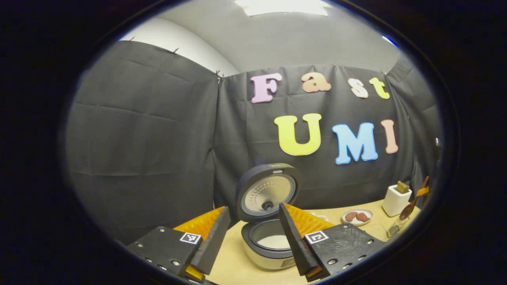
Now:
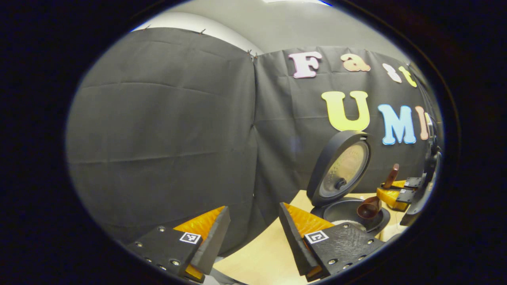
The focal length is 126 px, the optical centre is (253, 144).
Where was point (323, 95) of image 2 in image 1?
[276, 120]
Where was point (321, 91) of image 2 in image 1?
[275, 116]
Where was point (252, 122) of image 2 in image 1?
[210, 146]
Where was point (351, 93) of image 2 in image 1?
[304, 116]
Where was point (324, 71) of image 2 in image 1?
[281, 95]
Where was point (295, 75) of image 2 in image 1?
[253, 100]
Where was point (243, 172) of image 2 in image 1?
[201, 191]
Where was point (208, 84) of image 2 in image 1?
[172, 110]
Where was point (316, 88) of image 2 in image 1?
[270, 112]
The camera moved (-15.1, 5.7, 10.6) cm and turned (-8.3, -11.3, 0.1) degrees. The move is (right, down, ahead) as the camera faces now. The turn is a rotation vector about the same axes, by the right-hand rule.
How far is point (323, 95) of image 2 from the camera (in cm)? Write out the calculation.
In image 1: (276, 120)
Lens distortion: too large to triangulate
Estimated depth ≈ 73.6 cm
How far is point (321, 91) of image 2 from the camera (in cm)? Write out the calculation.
In image 1: (275, 116)
Lens distortion: too large to triangulate
Estimated depth ≈ 75.0 cm
